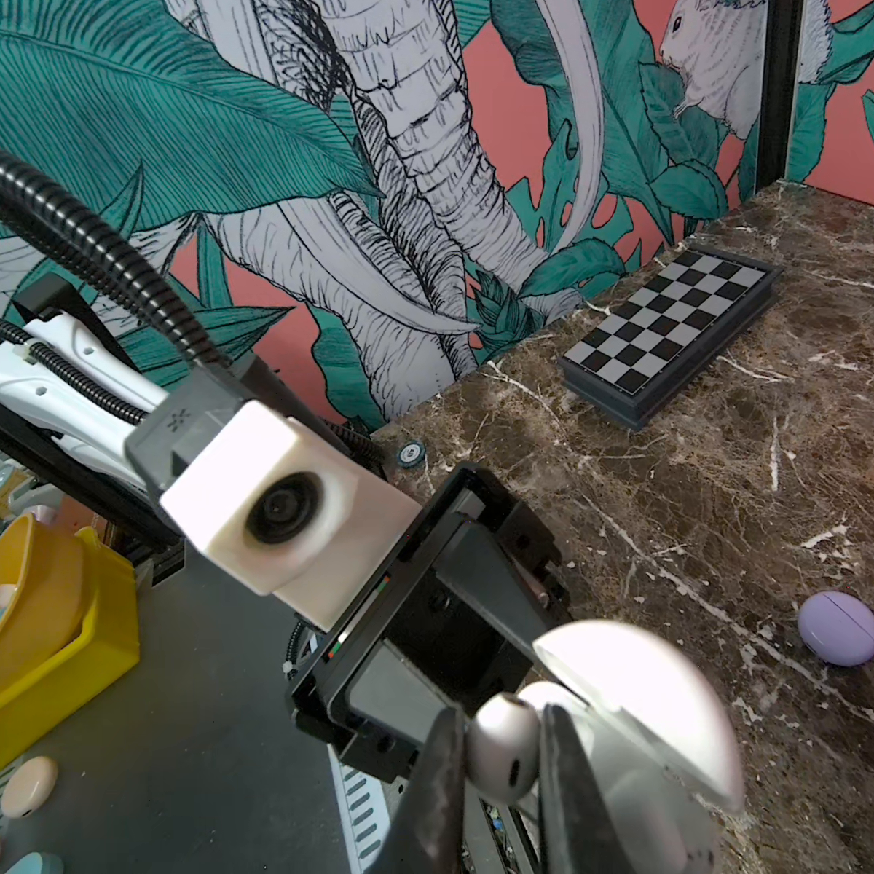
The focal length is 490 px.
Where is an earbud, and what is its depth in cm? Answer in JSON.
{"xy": [504, 733], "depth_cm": 8.2}
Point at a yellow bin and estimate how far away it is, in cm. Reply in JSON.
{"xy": [62, 644], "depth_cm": 49.5}
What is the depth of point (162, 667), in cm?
54.0
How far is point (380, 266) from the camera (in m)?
0.600
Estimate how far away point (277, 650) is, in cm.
50.8
